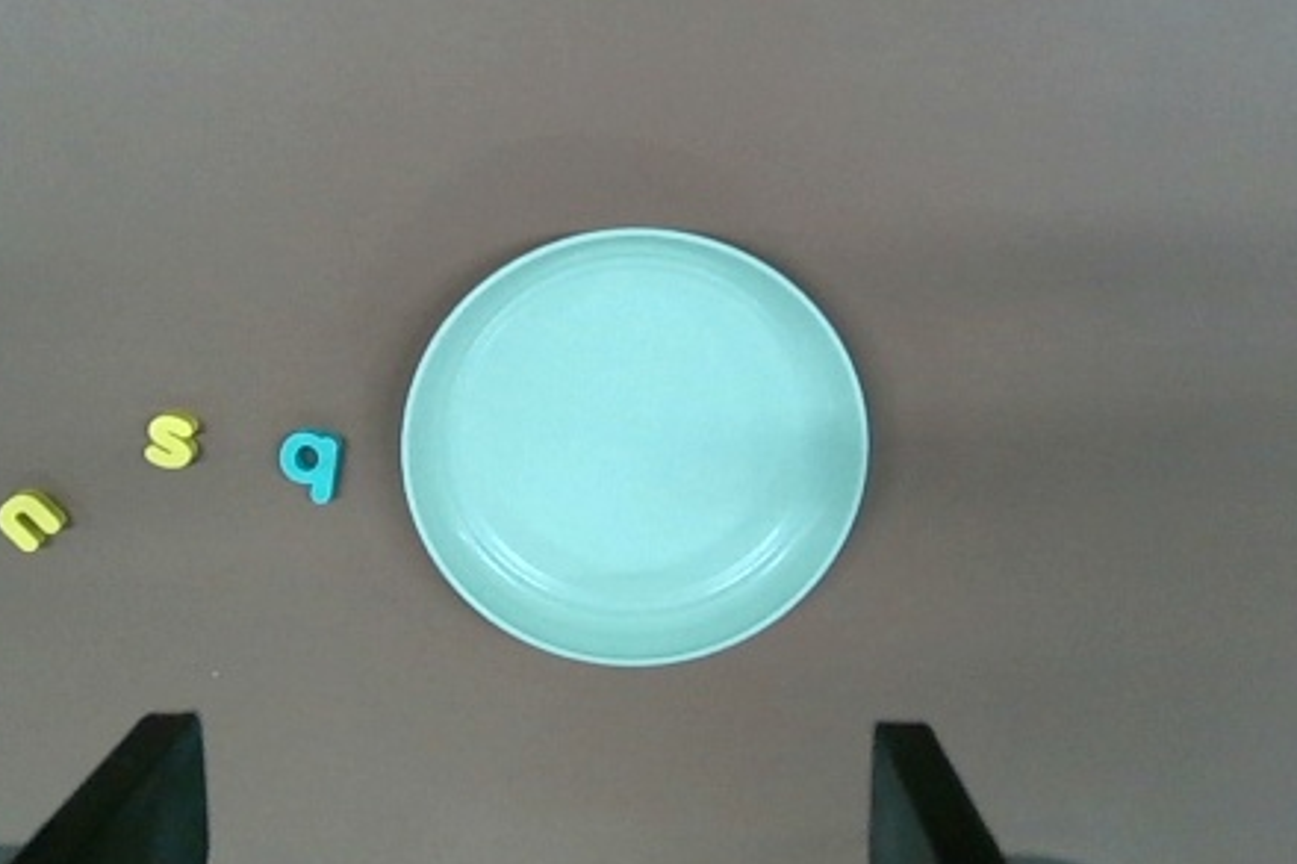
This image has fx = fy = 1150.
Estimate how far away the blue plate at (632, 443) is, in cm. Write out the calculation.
Actual size ≈ 19.9 cm
Opposite edges: (474, 607), (795, 286)
Apparent size = sqrt((795 - 474)^2 + (607 - 286)^2) = 454 px
Depth = focal length * actual size / apparent size = 1150 * 19.9 / 454 = 50.4 cm
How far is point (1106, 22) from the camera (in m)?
0.467
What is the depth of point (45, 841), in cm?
11.7
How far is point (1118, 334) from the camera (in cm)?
50.2
